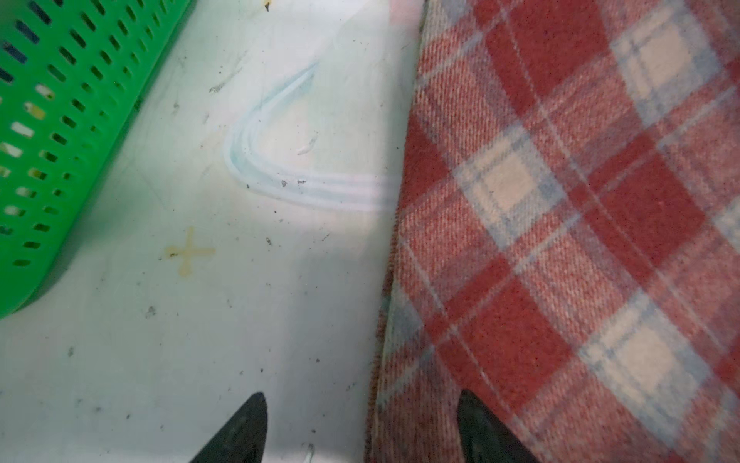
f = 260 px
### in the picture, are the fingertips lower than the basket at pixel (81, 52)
Yes

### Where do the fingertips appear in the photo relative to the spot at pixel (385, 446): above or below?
Above

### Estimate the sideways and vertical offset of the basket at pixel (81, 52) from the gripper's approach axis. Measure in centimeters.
Left 11.2 cm, then up 10.9 cm

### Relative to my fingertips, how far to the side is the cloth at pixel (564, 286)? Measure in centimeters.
Right 9.0 cm

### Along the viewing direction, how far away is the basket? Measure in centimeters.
10.6 cm

